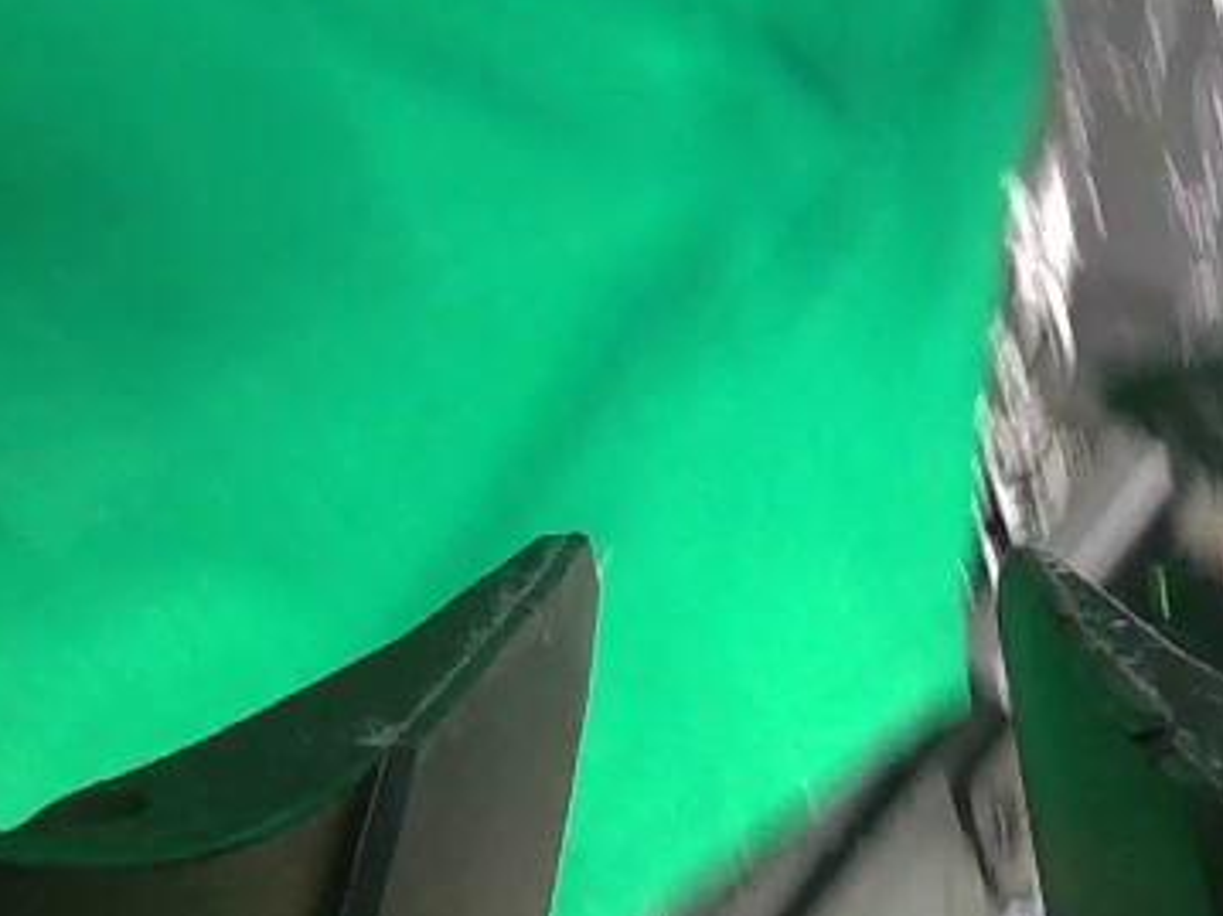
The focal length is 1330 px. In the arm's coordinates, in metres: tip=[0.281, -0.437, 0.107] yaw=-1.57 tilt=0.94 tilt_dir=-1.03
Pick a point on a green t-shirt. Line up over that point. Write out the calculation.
Green t-shirt: pixel (379, 80)
Where the gripper would land: (367, 373)
Error right in the image ≈ 0.006 m
Error up in the image ≈ 0.043 m
Image right, in the arm's axes = (cos(yaw), sin(yaw)) = (cos(-1.57), sin(-1.57)) = (0.001, -1.000)
Image up, in the arm's axes = (-sin(yaw), cos(yaw)) = (1.000, 0.001)
Move = error right × image right + error up × image up = 0.006 × (0.001, -1.000) + 0.043 × (1.000, 0.001) = (0.043, -0.006) m
Goal = tip + move = (0.281, -0.437) + (0.043, -0.006) = (0.324, -0.443) m
Distance to move = √(0.043² + (-0.006)²) = 0.043 m
Lined up before the move (within 0.02 m)? 0.043 ≥ 0.02, so no
